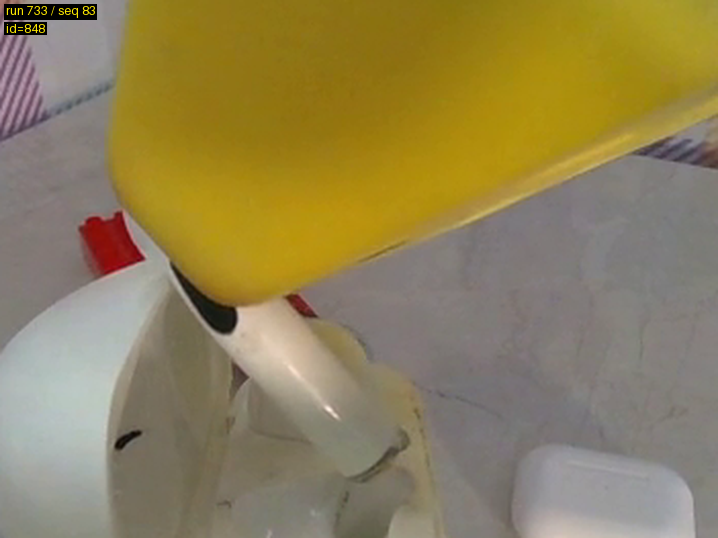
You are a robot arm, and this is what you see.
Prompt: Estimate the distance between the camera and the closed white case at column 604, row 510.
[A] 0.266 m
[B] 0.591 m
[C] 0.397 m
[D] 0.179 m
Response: A

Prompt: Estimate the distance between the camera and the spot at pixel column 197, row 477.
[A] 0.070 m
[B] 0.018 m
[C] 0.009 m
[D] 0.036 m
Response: A

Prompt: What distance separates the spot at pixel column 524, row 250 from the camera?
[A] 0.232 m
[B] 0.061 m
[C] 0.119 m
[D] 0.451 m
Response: D

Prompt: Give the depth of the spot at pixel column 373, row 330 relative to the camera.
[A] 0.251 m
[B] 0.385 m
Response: B

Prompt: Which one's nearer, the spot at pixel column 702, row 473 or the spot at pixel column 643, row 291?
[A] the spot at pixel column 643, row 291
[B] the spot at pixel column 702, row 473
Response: B

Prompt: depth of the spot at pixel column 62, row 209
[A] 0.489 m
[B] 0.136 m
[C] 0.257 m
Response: A

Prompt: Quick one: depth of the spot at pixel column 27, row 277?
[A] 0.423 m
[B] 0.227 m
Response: A

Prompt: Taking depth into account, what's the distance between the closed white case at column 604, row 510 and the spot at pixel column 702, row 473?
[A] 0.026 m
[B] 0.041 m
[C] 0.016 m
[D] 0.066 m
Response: D

